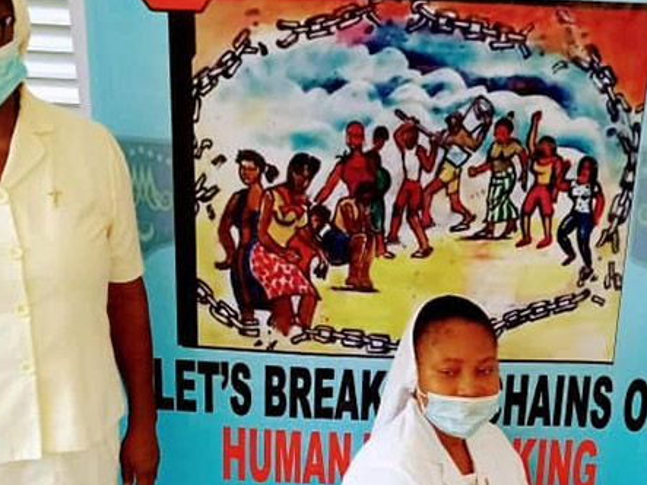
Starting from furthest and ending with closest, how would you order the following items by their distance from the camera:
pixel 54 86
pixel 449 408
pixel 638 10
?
pixel 54 86 > pixel 638 10 > pixel 449 408

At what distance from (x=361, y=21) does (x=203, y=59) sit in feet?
1.45

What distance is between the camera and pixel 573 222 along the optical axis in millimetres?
2931

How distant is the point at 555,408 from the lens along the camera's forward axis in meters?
3.06

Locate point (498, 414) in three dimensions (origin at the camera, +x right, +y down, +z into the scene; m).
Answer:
(0.55, 0.53, 3.09)

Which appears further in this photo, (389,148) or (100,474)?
(389,148)

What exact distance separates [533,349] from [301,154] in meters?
0.91

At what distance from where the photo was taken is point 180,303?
3037 millimetres

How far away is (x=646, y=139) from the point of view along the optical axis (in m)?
2.85

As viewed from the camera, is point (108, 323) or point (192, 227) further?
point (192, 227)

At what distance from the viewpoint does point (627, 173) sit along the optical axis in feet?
9.46

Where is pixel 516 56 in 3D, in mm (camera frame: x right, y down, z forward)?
(539, -516, 2832)

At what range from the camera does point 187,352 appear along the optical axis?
308 centimetres

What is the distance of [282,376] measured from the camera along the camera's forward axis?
122 inches

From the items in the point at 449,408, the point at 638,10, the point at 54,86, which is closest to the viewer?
the point at 449,408

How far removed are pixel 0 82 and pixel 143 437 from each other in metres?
0.99

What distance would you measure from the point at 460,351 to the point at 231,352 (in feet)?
3.30

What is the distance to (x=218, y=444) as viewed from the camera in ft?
10.3

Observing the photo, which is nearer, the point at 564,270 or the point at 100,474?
the point at 100,474

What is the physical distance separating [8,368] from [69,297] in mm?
199

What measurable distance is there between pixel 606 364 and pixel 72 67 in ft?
6.32

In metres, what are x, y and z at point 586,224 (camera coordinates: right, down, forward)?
(0.77, -0.05, 2.93)

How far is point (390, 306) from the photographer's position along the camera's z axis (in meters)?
3.02
